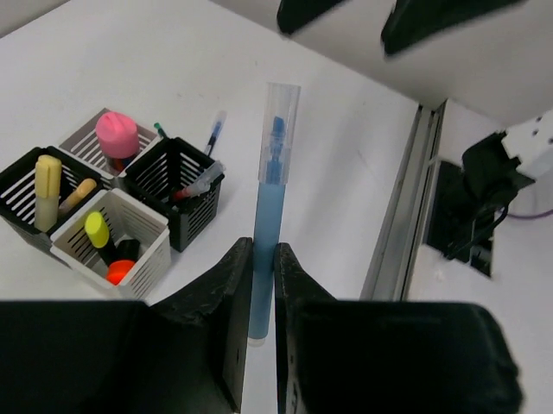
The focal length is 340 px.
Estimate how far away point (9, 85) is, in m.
0.510
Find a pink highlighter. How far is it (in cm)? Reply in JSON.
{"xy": [116, 128], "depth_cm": 35.6}
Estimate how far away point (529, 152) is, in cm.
42.4
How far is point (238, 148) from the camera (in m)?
0.548
